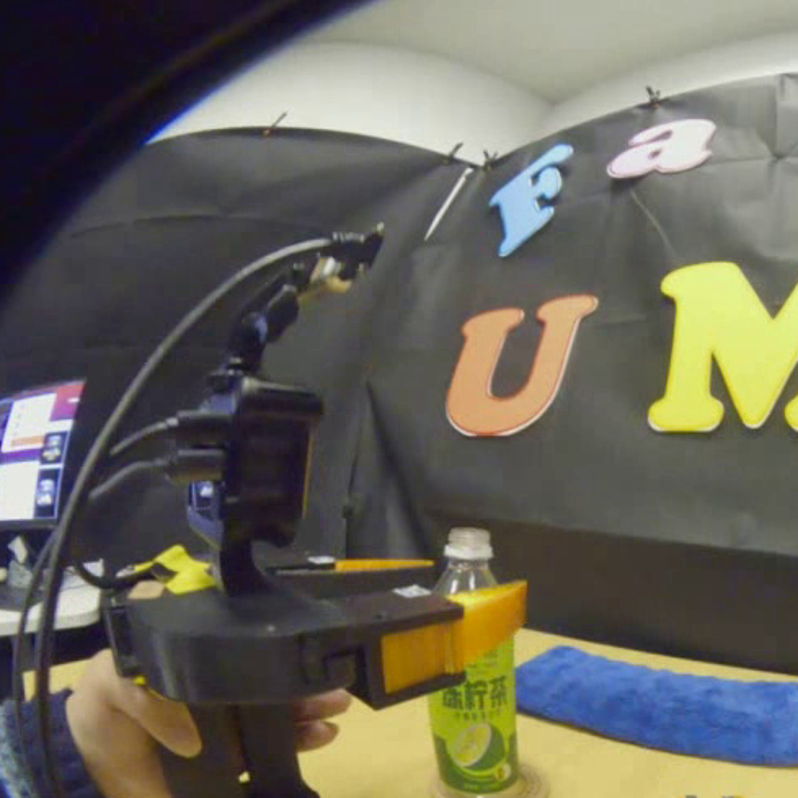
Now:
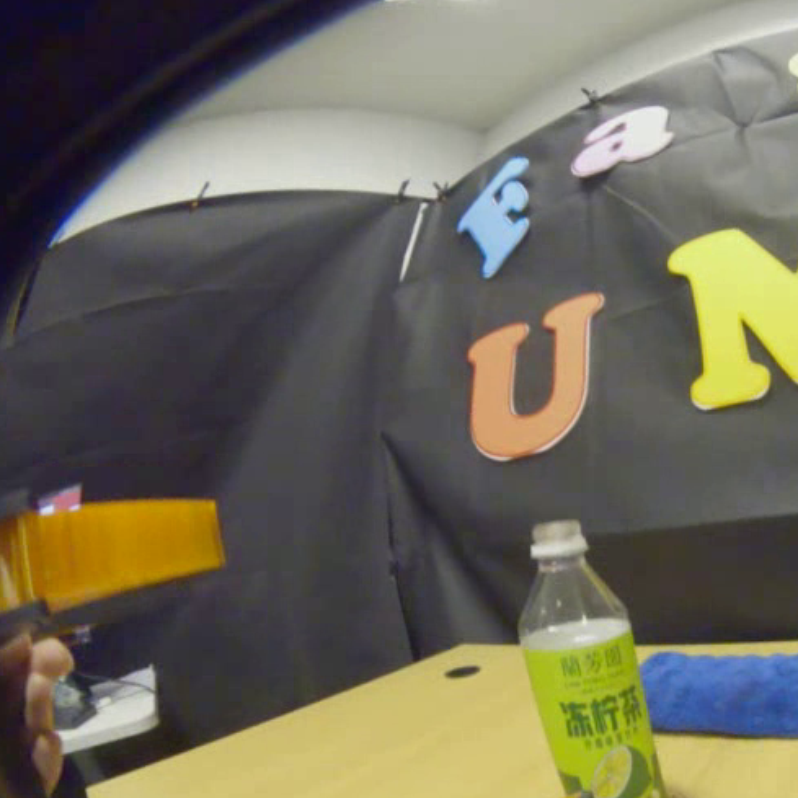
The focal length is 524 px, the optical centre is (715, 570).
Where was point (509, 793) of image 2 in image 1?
[388, 739]
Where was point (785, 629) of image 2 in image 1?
[681, 647]
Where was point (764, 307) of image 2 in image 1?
[735, 345]
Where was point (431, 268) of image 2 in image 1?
[455, 235]
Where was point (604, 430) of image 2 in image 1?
[564, 428]
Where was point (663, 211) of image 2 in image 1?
[674, 229]
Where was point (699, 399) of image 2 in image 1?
[654, 419]
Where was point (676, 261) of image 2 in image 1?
[669, 283]
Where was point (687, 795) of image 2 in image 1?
[541, 776]
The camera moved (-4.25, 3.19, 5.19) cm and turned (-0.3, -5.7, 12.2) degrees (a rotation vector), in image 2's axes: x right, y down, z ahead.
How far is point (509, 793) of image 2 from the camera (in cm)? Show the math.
Same point in image 1: (388, 739)
Lens distortion: too large to triangulate
Depth by eye ≈ 35.9 cm
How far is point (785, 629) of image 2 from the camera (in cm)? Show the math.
Same point in image 1: (681, 647)
Lens distortion: too large to triangulate
Depth by eye ≈ 69.2 cm
